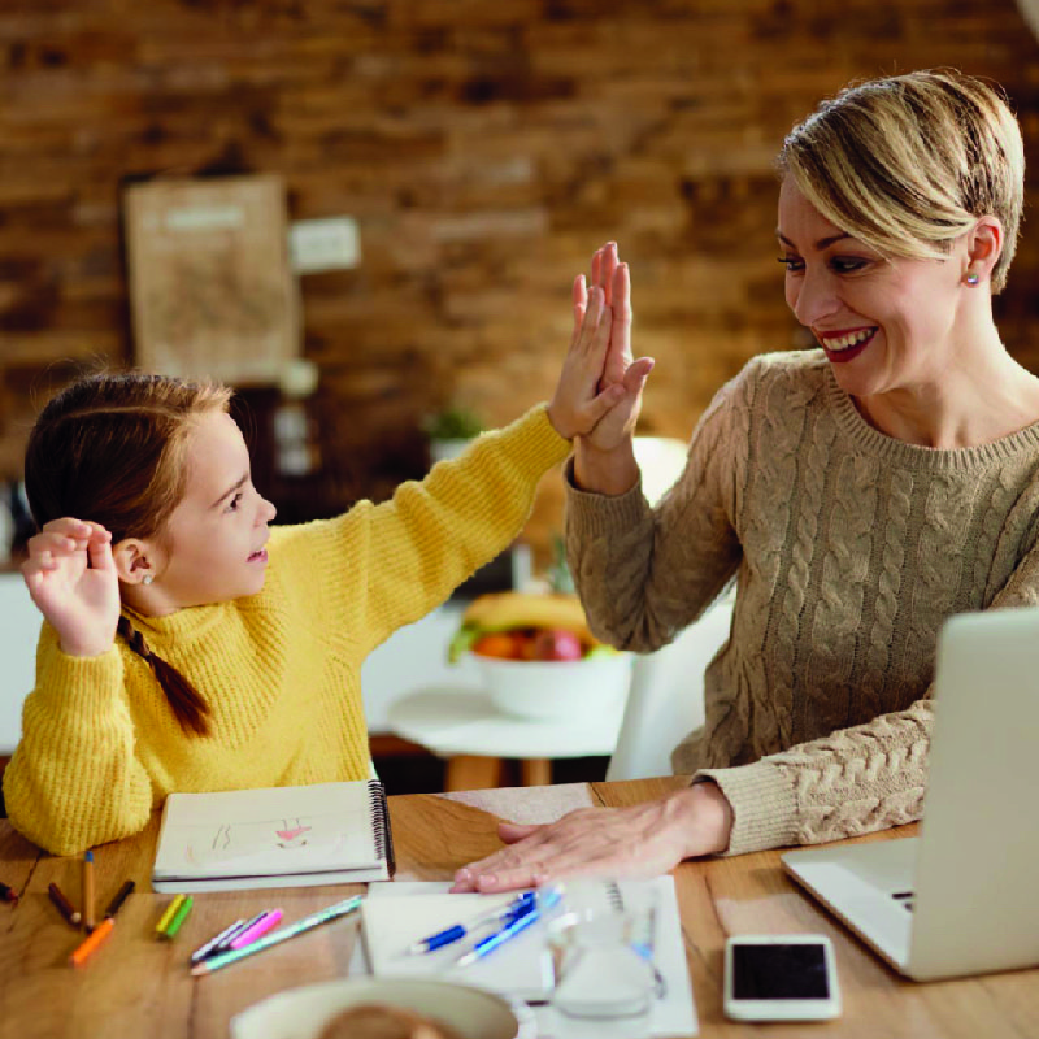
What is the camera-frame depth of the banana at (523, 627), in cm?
249.4
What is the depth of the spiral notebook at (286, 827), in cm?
113.7
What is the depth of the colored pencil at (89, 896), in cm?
103.2
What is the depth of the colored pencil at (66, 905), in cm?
105.2
